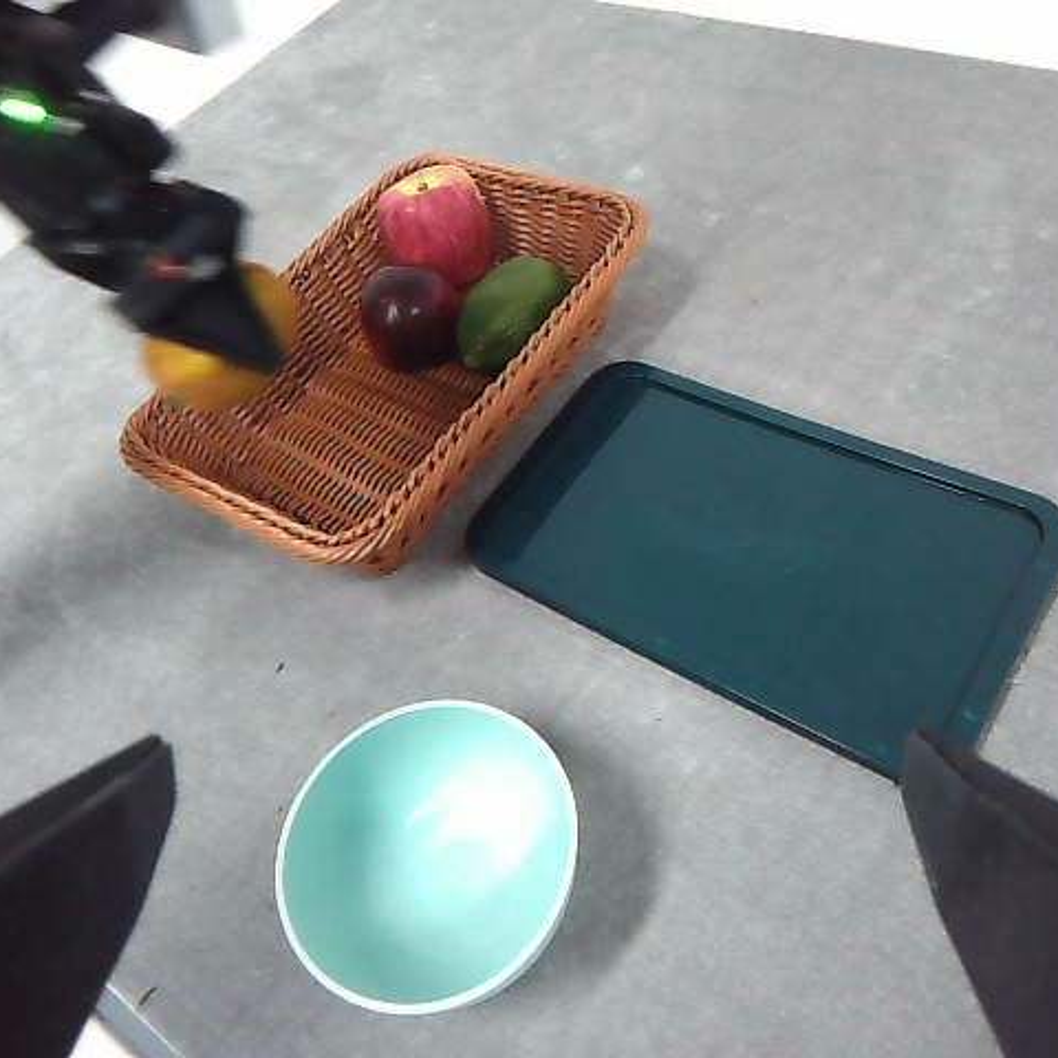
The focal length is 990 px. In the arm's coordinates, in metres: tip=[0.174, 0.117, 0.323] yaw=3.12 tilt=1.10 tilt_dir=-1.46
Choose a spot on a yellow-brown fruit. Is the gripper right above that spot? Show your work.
Yellow-brown fruit: pixel (203, 380)
Where the gripper would land: below the picture
Error right in the picture ≈ -0.198 m
Error up in the picture ≈ 0.294 m
Picture right, in the arm's axes = (cos(yaw), sin(yaw)) = (cos(3.12), sin(3.12)) = (-1.000, 0.022)
Picture up, in the arm's axes = (-sin(yaw), cos(yaw)) = (-0.022, -1.000)
Move = error right × picture right + error up × picture up = -0.198 × (-1.000, 0.022) + 0.294 × (-0.022, -1.000) = (0.192, -0.298) m
New position = tip + move = (0.174, 0.117) + (0.192, -0.298) = (0.366, -0.181) m
Length of the move = √(0.192² + (-0.298)²) = 0.354 m
Lined up (within 0.02 m)? 0.354 ≥ 0.02, so no
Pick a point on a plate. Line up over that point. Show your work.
Plate: pixel (776, 552)
Where the gripper would land: below the picture
Error right in the picture ≈ 0.052 m
Error up in the picture ≈ 0.253 m
Picture right, in the arm's axes = (cos(yaw), sin(yaw)) = (cos(3.12), sin(3.12)) = (-1.000, 0.022)
Picture up, in the arm's axes = (-sin(yaw), cos(yaw)) = (-0.022, -1.000)
Move = error right × picture right + error up × picture up = 0.052 × (-1.000, 0.022) + 0.253 × (-0.022, -1.000) = (-0.058, -0.252) m
New position = tip + move = (0.174, 0.117) + (-0.058, -0.252) = (0.116, -0.135) m
Length of the move = √((-0.058)² + (-0.252)²) = 0.259 m
Lined up already (within 0.02 m)? 0.259 ≥ 0.02, so no
